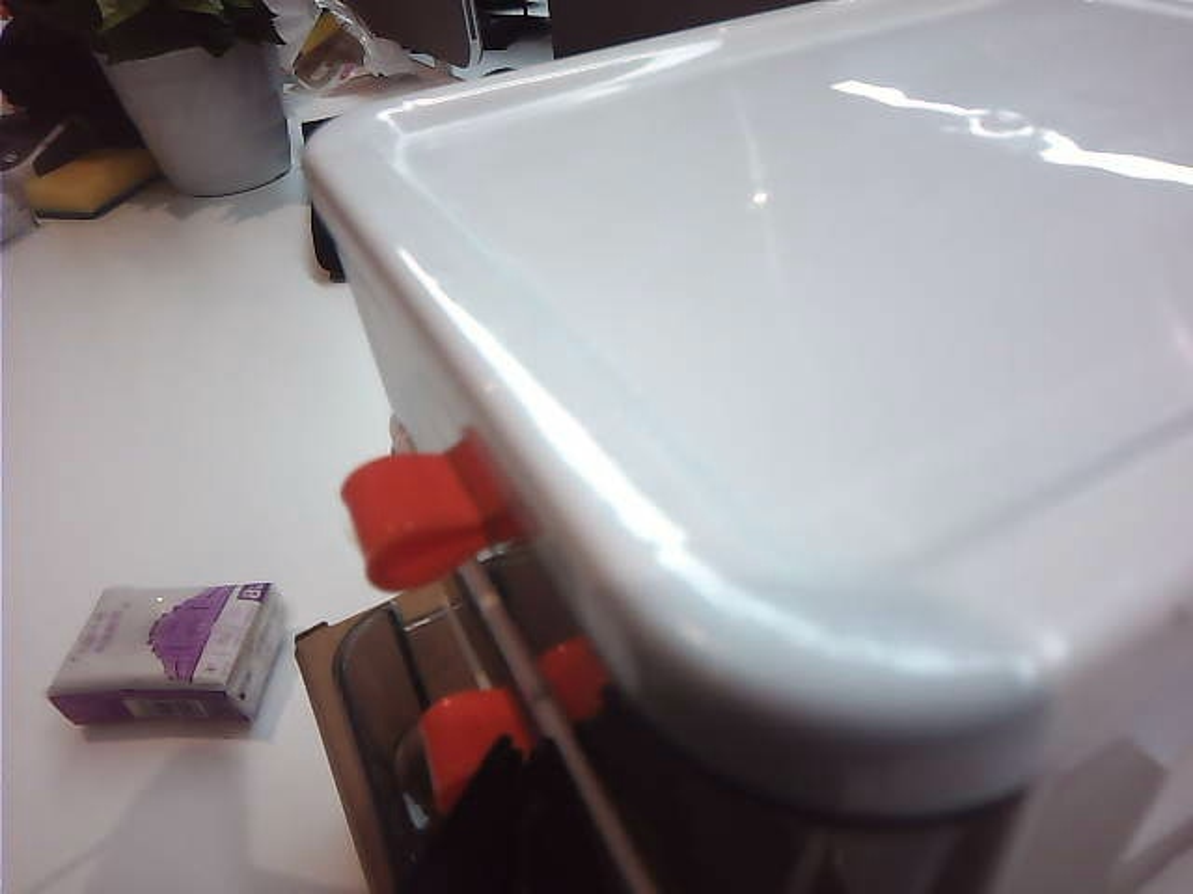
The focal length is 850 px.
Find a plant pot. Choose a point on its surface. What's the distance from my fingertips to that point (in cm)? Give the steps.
Where the fingertips would meet: at (527, 773), depth ≈ 9.6 cm
Plant pot: at (205, 110), depth ≈ 76.0 cm
Ahead = object depth - fingertip depth = 76.0 - 9.6 = 66.4 cm
Right of the fingertips ≈ -34.9 cm
Down from the fingertips ≈ -33.5 cm
Straight-line distance = √(ahead² + right² + down²) = √(66.4² + (-34.9)² + (-33.5)²) = 82.2 cm
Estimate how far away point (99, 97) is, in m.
0.85
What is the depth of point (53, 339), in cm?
61.8
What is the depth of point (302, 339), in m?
0.59
